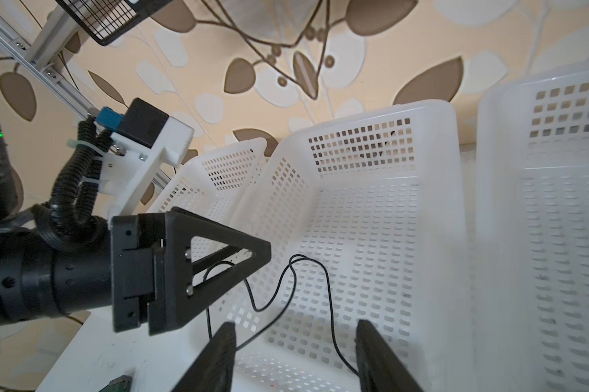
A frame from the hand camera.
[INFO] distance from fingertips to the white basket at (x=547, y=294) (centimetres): 26
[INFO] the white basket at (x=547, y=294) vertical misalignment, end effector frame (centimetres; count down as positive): 8
